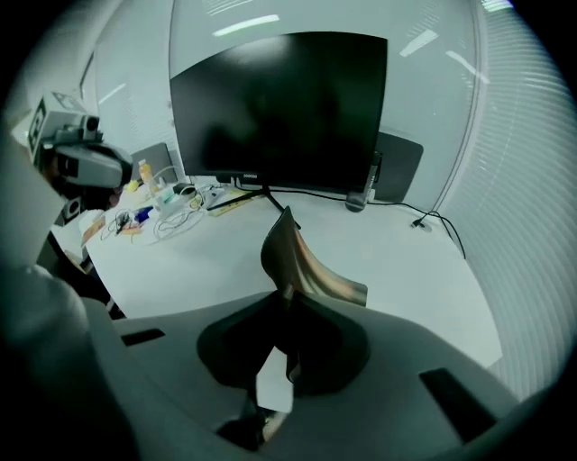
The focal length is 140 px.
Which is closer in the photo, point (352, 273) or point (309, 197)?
point (352, 273)

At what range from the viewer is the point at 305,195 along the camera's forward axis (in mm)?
506

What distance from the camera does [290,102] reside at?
22.5cm

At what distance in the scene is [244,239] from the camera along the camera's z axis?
0.333 meters

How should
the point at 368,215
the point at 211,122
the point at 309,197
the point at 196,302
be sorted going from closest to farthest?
the point at 196,302 → the point at 211,122 → the point at 368,215 → the point at 309,197

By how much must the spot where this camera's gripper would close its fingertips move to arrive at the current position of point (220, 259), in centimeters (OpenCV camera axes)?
(-15.1, 1.8, 18.0)

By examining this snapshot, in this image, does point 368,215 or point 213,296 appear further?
point 368,215

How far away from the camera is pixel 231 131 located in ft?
0.961

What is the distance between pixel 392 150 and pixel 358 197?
0.192 m

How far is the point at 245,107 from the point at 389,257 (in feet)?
1.641

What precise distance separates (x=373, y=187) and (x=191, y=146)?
63.3 centimetres

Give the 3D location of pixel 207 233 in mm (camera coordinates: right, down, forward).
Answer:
(-229, 14, 347)

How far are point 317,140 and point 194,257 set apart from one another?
1.292 ft

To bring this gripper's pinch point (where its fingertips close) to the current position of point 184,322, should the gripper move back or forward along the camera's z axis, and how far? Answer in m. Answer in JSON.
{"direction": "back", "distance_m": 0.061}

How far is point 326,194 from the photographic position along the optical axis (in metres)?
0.512

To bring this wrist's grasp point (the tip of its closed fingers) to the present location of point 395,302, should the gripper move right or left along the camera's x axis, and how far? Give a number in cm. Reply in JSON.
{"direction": "right", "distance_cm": 21.1}

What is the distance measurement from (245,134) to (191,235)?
12.19 inches

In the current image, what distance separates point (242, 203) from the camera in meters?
0.450

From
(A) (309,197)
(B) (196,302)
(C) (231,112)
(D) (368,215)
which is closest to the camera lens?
(B) (196,302)

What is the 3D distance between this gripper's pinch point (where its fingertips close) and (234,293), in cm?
17.2

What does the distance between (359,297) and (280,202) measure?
1.211 feet

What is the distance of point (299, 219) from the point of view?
1.303 feet

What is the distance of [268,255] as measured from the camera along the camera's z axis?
108 millimetres

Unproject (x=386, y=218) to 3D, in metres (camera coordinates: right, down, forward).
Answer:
(0.325, -0.035, 0.405)

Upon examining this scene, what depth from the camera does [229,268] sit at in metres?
0.271

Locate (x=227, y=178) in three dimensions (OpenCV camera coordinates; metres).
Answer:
(-0.266, -0.214, 0.532)

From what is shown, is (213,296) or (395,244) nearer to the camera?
(213,296)
